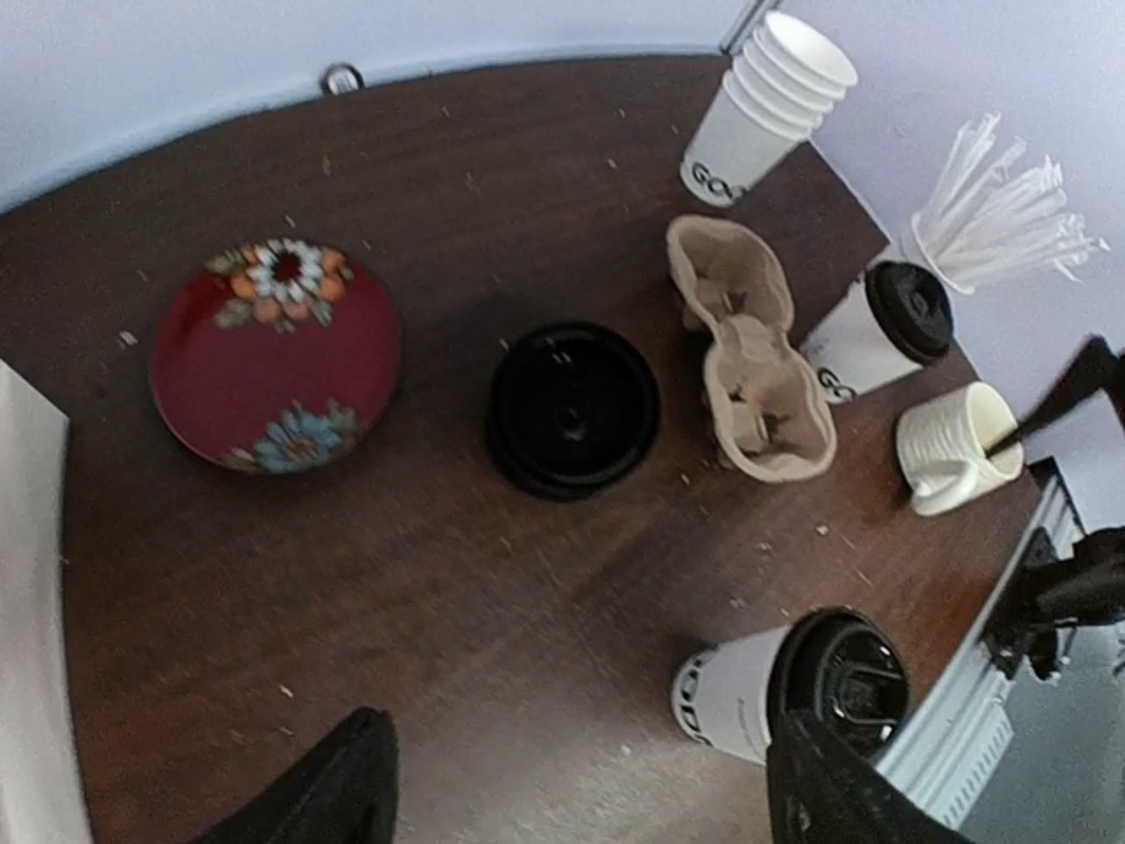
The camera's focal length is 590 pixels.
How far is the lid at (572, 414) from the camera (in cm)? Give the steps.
Physical size ≈ 8.6 cm
Edge pixels: (509, 351), (629, 471)
Size in the image = √((629 - 509)² + (471 - 351)²) = 170 px
Distance = focal length · physical size / size in the image = 590 · 8.6 / 170 = 29.8 cm
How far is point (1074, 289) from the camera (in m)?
0.505
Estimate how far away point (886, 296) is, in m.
0.373
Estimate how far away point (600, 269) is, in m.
0.439
